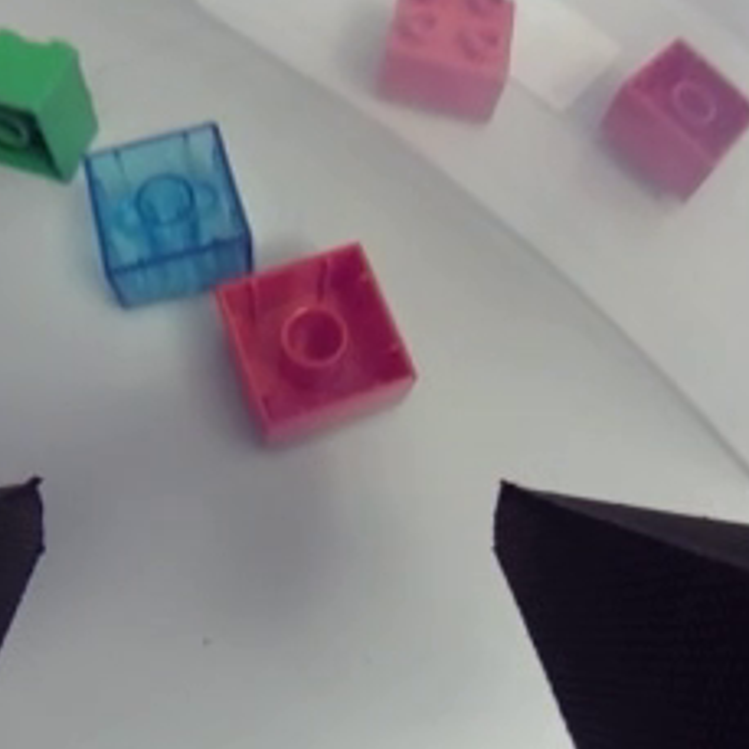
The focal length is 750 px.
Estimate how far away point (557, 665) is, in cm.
8.3
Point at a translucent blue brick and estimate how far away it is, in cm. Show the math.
Position in the image: (171, 224)
Edges: (149, 138), (188, 293)
Apparent span = √((188 − 149)² + (293 − 138)²) = 160 px
True span ≈ 3.6 cm
Depth = focal length × true span ÷ apparent span = 750 × 3.6 ÷ 160 = 16.9 cm
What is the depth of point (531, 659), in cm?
14.3
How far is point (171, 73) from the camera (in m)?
0.20
